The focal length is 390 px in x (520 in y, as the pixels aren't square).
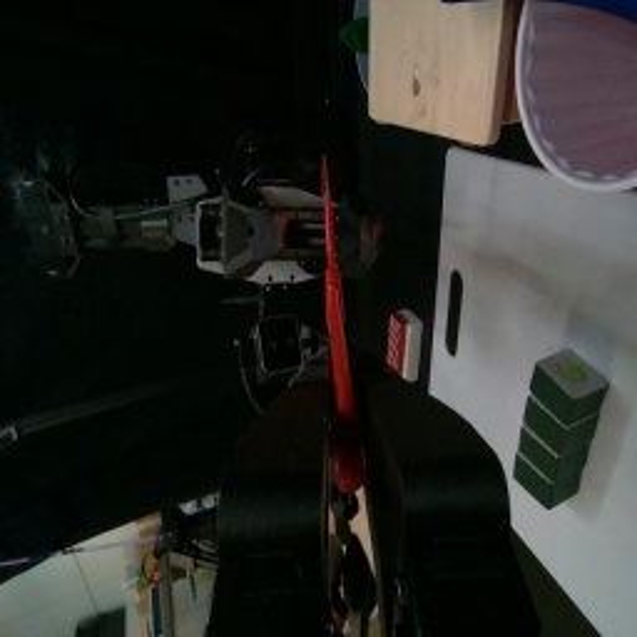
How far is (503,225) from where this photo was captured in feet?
1.204

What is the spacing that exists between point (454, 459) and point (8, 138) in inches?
30.02

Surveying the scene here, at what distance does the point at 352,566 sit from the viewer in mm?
832

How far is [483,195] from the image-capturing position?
0.385 m

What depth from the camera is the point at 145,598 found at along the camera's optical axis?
132.81 inches

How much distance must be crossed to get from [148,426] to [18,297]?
28.3 centimetres

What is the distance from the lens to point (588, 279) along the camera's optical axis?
0.977 ft

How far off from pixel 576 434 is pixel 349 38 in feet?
1.142

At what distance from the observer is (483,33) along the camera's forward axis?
0.223 m

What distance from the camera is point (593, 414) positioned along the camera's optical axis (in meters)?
0.299

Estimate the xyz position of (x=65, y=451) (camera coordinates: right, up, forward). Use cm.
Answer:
(-48.4, -17.8, 74.1)

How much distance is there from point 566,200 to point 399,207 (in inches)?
9.81

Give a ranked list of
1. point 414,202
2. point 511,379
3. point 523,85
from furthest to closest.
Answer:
1. point 414,202
2. point 511,379
3. point 523,85

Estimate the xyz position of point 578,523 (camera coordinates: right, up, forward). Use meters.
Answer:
(0.227, -0.129, 0.340)

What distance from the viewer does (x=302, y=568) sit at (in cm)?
7.0

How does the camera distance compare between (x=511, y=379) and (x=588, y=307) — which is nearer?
(x=588, y=307)

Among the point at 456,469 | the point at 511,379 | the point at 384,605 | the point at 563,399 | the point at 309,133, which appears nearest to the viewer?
the point at 456,469

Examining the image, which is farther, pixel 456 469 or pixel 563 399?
pixel 563 399

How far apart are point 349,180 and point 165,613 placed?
365.9 centimetres

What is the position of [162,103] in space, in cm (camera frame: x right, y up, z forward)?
(-26.7, 28.7, 66.5)

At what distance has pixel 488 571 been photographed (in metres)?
0.068

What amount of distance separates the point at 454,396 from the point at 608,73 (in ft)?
1.037

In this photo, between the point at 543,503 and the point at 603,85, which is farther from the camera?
the point at 543,503
